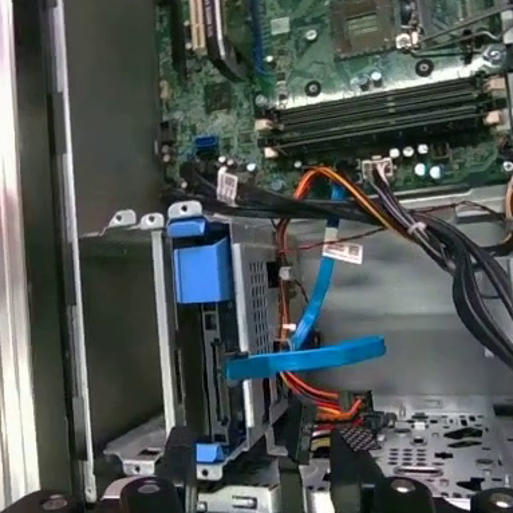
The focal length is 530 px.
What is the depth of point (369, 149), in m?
0.359
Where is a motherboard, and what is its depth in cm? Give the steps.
Pixel: (336, 43)
Endpoints: (160, 54), (509, 54)
Size in pixels = 509 - 160 = 349 px
Actual size ≈ 25.0 cm
Depth = focal length × actual size / size in pixels = 530 × 25.0 / 349 = 38.0 cm
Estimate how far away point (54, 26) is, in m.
0.271
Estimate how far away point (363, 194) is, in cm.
31.3
